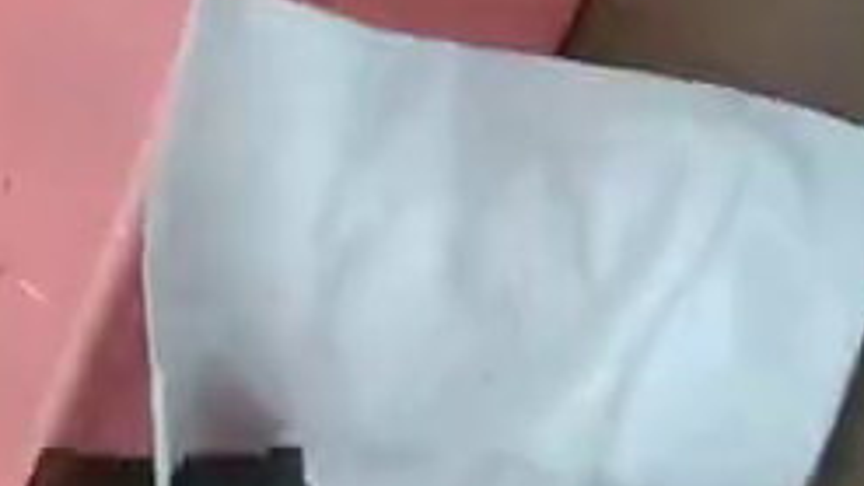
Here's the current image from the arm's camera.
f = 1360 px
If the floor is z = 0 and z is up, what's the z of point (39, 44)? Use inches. 0.0 inches
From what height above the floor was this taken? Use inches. 8.5 inches
